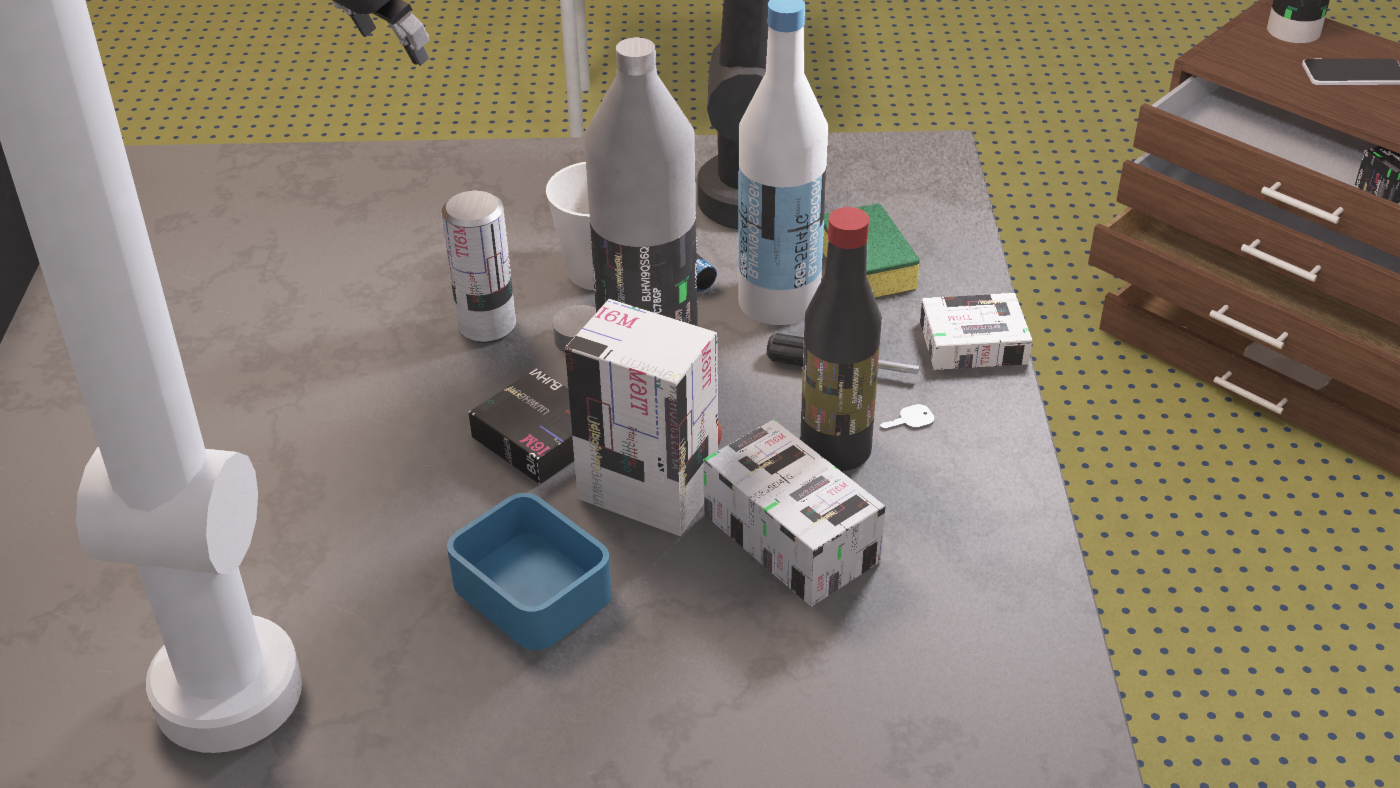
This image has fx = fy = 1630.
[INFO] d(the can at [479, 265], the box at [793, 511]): 1.2 ft
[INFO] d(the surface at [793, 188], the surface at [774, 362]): 0.5 ft
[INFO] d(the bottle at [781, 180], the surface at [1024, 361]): 0.9 ft
